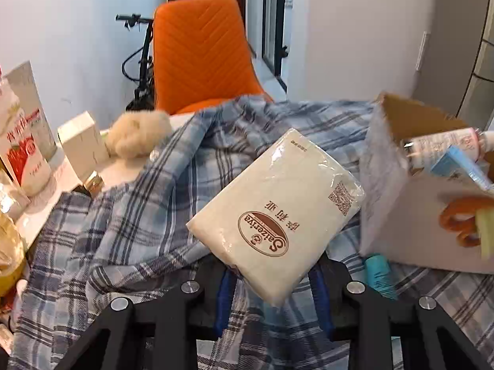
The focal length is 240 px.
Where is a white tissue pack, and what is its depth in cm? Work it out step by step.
Position in the image: (277, 212)
Opposite edges: (240, 174), (323, 252)
Apparent size = √((323 - 240)² + (252 - 174)²) = 114 px
Real size ≈ 4.9 cm
Depth = focal length · real size / apparent size = 240 · 4.9 / 114 = 10.3 cm
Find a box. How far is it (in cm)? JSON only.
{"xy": [391, 196], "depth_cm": 14.1}
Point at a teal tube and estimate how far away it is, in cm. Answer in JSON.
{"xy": [379, 271], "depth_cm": 16.4}
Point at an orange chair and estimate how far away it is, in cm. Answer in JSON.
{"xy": [202, 58], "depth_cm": 84.4}
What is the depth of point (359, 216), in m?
0.222
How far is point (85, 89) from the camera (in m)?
0.917
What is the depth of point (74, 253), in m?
0.152
